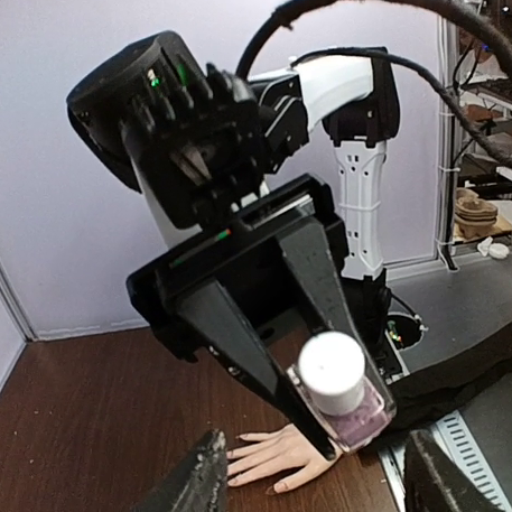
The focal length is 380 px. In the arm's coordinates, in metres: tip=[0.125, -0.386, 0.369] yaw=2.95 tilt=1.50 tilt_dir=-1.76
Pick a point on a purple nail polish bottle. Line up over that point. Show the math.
Purple nail polish bottle: at (331, 361)
Spot straight below the gripper: (316, 450)
Offset right in the picture ≈ 0.007 m
Offset up in the picture ≈ 0.006 m
Picture right, in the arm's axes = (cos(yaw), sin(yaw)) = (cos(2.95), sin(2.95)) = (-0.982, 0.190)
Picture up, in the arm's axes = (-sin(yaw), cos(yaw)) = (-0.190, -0.982)
Move = offset right × picture right + offset up × picture up = 0.007 × (-0.982, 0.190) + 0.006 × (-0.190, -0.982) = (-0.008, -0.005) m
Goal = tip + move = (0.125, -0.386) + (-0.008, -0.005) = (0.117, -0.391) m
Length of the move = √((-0.008)² + (-0.005)²) = 0.009 m
Already lined up (within 0.02 m)? 0.009 < 0.02, so yes
